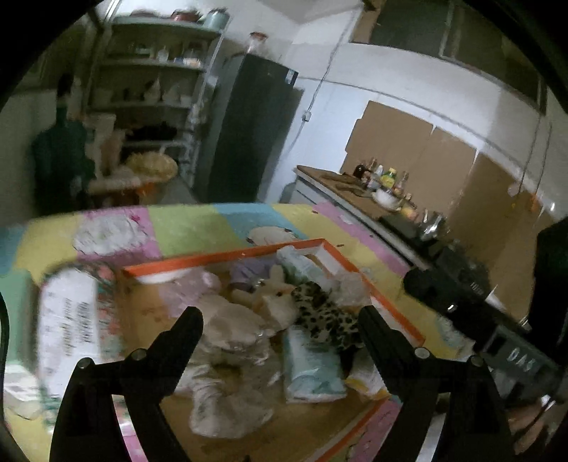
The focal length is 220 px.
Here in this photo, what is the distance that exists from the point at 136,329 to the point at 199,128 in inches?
84.10

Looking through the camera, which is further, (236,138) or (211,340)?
(236,138)

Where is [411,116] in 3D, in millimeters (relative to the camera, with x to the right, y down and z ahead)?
(879, -892, 1081)

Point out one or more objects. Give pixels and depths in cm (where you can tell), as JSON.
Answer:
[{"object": "floral tissue package", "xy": [76, 320]}, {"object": "orange-rimmed cardboard box", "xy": [227, 258], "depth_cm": 25.0}, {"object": "leopard-print cloth", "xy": [325, 315], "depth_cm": 17.9}, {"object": "beige plush toy", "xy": [230, 322], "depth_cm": 16.2}, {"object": "pale green tissue pack", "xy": [310, 366], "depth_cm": 16.4}]

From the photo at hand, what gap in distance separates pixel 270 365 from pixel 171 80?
2.149m

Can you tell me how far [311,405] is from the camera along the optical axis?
0.521 ft

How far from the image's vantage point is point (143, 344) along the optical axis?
0.152m

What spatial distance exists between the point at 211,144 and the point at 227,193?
0.520 m

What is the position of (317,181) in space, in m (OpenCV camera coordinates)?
(0.186, -0.351, 1.108)

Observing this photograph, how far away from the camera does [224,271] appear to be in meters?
0.252

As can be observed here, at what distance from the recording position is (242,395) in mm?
134

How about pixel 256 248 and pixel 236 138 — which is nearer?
pixel 256 248

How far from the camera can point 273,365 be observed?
0.167 meters

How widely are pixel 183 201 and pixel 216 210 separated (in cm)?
67.2

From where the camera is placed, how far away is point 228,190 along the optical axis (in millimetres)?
2022

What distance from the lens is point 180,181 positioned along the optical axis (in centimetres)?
108.8

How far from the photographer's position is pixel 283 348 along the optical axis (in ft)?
0.642

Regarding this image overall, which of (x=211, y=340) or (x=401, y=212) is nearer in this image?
(x=211, y=340)
